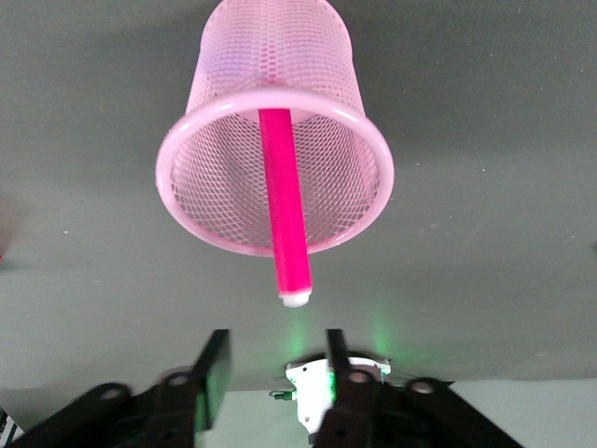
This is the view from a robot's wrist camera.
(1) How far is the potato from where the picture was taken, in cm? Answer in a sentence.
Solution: I can't tell, because I don't see any potato.
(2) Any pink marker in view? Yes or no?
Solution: Yes.
